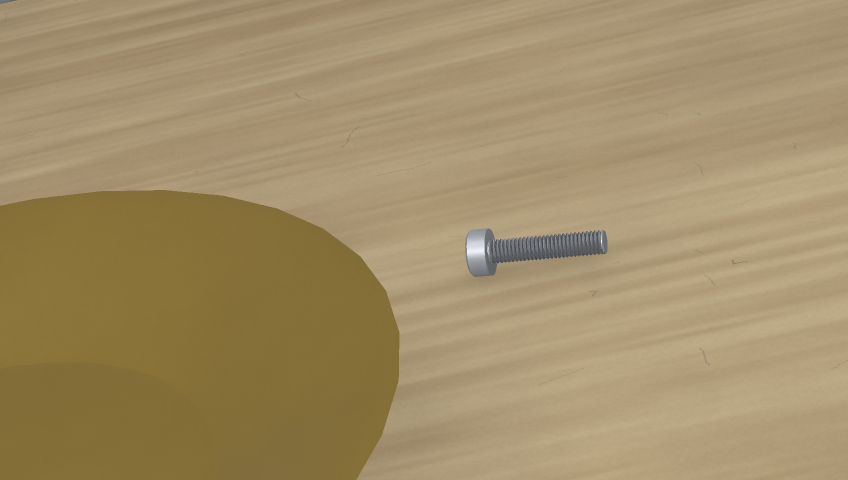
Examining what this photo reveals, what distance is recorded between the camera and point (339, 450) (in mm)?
390

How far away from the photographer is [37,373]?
0.463m

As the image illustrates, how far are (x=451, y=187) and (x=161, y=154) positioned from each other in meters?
0.082

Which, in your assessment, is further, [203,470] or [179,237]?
[179,237]

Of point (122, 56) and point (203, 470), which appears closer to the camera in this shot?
point (203, 470)

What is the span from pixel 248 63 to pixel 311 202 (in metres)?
0.081

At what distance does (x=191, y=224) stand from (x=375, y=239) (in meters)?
0.041

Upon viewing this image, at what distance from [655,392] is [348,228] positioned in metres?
0.101

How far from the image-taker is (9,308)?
47.7cm

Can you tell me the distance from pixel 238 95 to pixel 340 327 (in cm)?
15.0

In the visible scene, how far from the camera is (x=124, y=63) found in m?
0.595

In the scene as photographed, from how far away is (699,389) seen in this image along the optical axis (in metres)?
0.414

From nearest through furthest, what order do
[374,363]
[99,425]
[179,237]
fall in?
[374,363] → [99,425] → [179,237]

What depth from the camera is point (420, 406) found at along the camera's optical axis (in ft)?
1.410

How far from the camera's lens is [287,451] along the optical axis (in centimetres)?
40.6

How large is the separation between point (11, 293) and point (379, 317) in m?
0.098

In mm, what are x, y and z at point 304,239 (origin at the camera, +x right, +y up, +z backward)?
(-23, 0, -452)

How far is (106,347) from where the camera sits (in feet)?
1.518

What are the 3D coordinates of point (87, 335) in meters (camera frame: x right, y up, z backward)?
(-0.068, -0.019, -0.467)

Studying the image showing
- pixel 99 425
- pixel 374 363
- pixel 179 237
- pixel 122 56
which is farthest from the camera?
pixel 122 56

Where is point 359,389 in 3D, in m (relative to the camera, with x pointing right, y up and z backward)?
(-0.011, -0.026, -0.405)

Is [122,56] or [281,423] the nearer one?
[281,423]

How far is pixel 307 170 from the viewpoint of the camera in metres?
0.521
